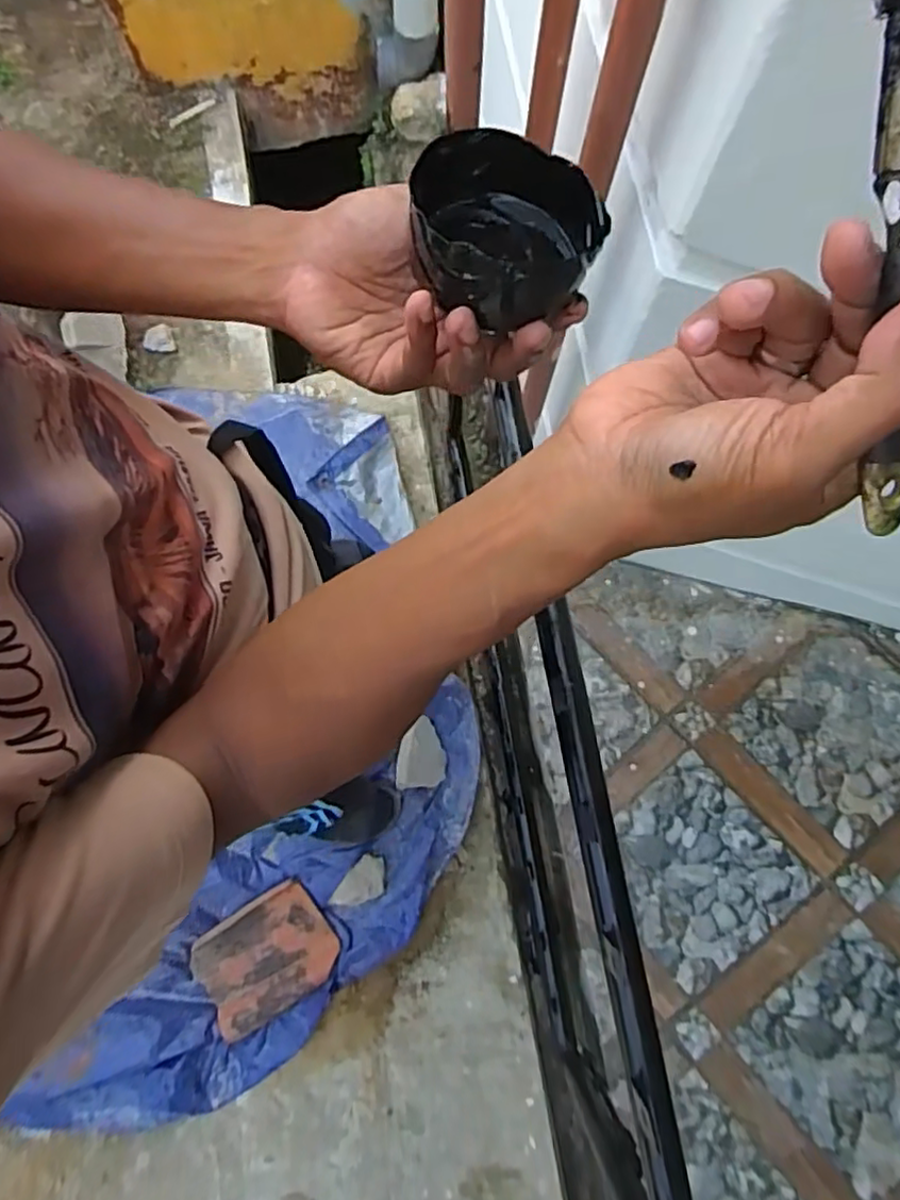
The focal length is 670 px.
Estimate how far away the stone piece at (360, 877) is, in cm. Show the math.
Opposite edges: (381, 857), (346, 907)
Real size ≈ 11.7 cm
Apparent size = √((381 − 346)² + (907 − 857)²) = 61 px
Distance = focal length × real size / apparent size = 670 × 11.7 / 61 = 128.5 cm
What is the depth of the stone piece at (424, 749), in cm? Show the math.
Opposite edges: (423, 715), (424, 789)
Real size ≈ 14.4 cm
Apparent size = √((424 − 423)² + (789 − 715)²) = 74 px
Distance = focal length × real size / apparent size = 670 × 14.4 / 74 = 130.4 cm
